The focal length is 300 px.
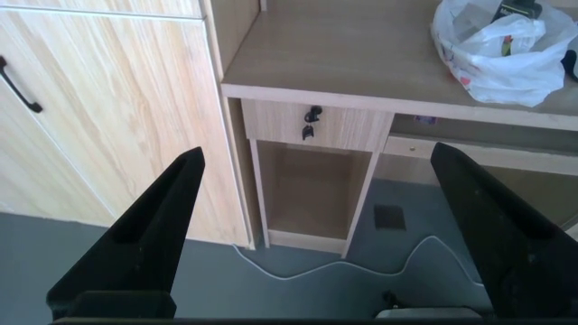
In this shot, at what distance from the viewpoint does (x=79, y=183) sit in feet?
2.747

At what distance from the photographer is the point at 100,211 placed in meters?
0.942

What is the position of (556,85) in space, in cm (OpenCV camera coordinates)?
(43.4, -13.7, 48.1)

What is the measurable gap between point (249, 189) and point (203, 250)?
37.5 centimetres

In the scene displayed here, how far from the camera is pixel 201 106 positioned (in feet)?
1.894

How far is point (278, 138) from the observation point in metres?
0.632

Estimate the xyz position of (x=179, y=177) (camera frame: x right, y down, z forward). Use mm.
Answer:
(-39, 3, 107)

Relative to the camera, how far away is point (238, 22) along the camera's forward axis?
0.591 meters

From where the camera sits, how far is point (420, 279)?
0.988 meters

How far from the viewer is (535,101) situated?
1.607 ft

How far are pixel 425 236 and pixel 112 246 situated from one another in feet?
3.806

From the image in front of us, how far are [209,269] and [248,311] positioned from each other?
7.58 inches

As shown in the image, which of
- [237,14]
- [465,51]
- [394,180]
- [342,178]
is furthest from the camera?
[394,180]

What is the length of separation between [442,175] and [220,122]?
529 millimetres

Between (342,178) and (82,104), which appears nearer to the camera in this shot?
(82,104)

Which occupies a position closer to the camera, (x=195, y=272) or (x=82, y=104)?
(x=82, y=104)

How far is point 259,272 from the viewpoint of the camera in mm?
1000

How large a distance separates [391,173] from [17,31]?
1145 mm

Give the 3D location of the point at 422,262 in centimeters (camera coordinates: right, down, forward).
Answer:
(46.1, 31.8, 102.4)

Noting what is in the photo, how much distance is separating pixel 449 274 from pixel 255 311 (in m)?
0.653

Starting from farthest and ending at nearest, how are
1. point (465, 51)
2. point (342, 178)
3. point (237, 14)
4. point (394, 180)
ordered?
point (394, 180) > point (342, 178) > point (237, 14) > point (465, 51)

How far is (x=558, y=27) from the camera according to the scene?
529 millimetres
